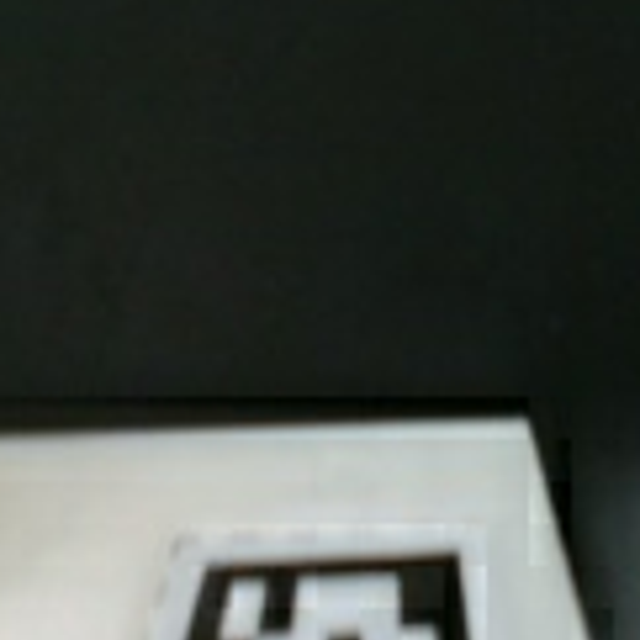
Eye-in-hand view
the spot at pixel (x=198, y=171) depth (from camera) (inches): 3.2
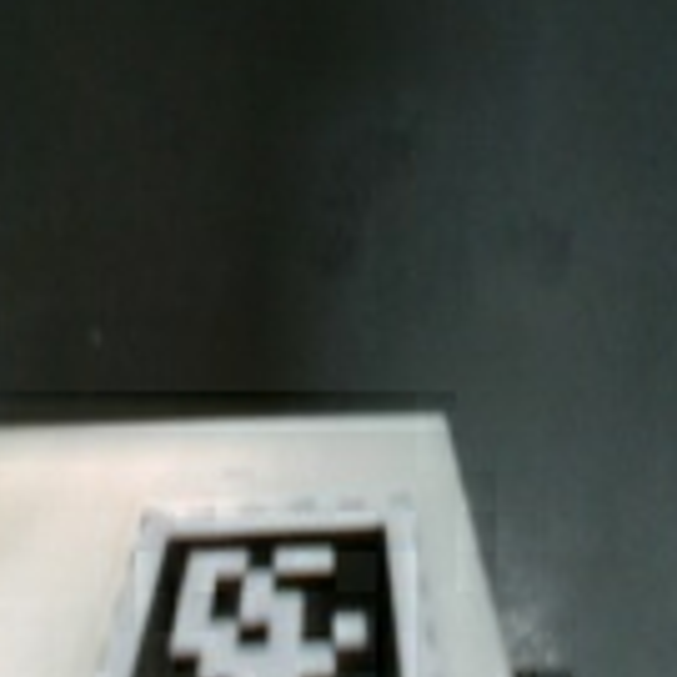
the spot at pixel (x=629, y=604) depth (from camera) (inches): 5.7
